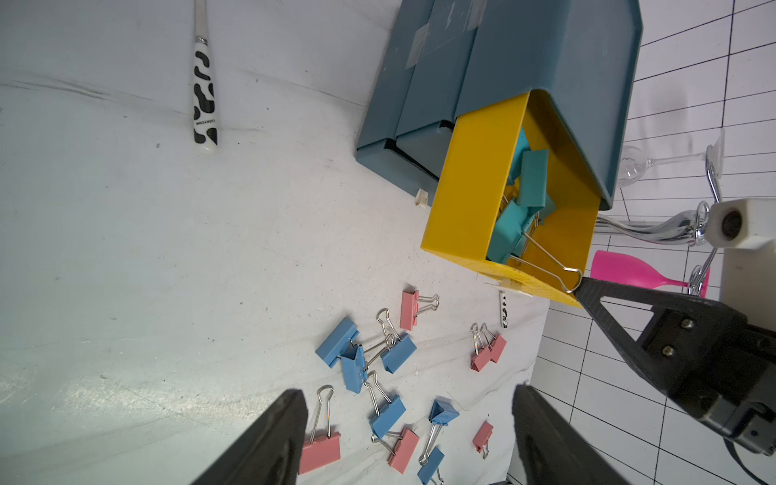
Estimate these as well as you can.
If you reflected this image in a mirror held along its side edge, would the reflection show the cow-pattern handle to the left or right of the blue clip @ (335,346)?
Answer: Right
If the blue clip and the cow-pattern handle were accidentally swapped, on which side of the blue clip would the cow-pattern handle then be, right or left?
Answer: Right
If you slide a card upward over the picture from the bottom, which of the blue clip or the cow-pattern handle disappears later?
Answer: The cow-pattern handle
